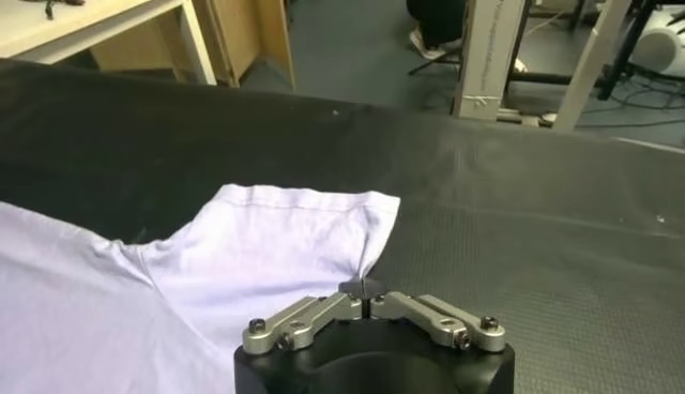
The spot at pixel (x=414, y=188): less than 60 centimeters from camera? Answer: yes
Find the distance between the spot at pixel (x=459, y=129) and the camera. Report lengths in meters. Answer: 0.386 meters
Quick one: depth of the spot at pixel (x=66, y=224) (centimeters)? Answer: 31.6 centimeters
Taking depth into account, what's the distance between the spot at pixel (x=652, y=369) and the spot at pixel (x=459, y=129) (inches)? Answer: 10.2 inches
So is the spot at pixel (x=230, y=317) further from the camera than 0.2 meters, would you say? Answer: yes
